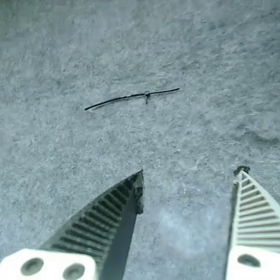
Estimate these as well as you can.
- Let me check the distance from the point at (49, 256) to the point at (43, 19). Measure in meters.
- Approximately 0.320m
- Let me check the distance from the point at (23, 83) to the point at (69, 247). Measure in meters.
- Approximately 0.297m
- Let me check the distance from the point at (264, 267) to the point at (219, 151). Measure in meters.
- Approximately 0.182m
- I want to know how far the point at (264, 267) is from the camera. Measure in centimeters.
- Approximately 7.0cm
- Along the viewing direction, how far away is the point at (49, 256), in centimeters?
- Approximately 7.8cm
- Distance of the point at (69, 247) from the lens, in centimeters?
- Approximately 8.6cm
